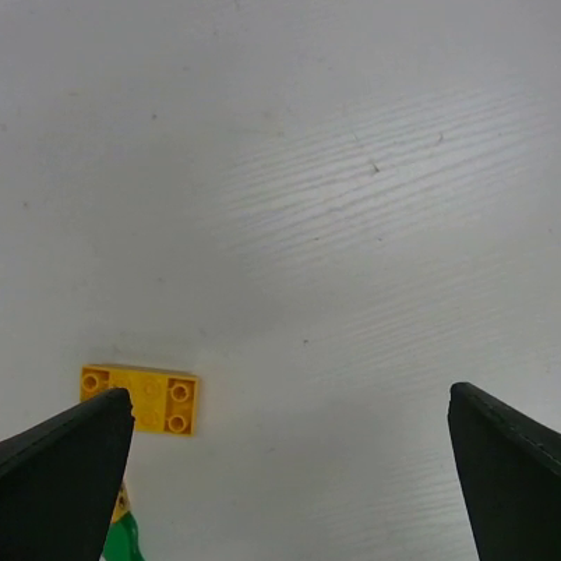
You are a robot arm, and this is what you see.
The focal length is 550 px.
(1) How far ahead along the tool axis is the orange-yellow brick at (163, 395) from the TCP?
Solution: ~7.6 centimetres.
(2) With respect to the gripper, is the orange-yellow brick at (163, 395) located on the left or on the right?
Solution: Left.
